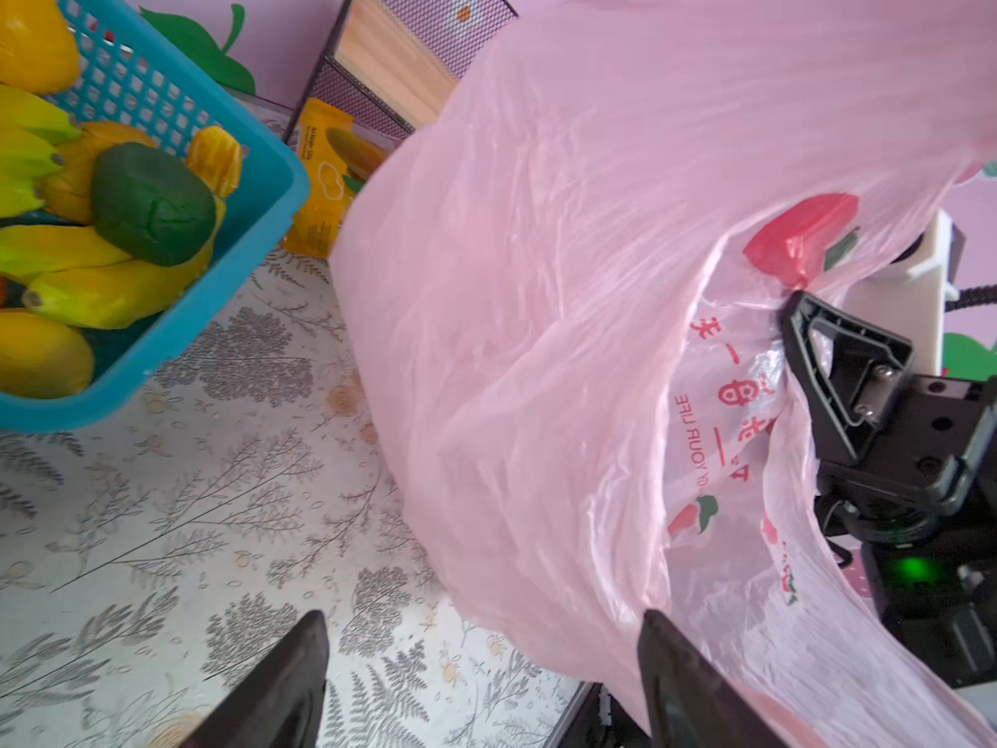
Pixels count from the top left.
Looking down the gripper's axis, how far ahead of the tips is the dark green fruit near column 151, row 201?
0.221 m

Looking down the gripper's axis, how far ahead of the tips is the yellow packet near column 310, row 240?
0.368 m

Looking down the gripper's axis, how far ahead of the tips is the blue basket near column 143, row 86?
0.305 m

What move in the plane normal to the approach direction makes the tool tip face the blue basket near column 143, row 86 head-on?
0.244 m left, 0.136 m up

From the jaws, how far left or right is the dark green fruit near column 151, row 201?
0.203 m left

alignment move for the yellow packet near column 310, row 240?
0.168 m left, 0.027 m up

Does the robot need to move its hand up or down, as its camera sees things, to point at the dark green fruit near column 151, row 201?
Up

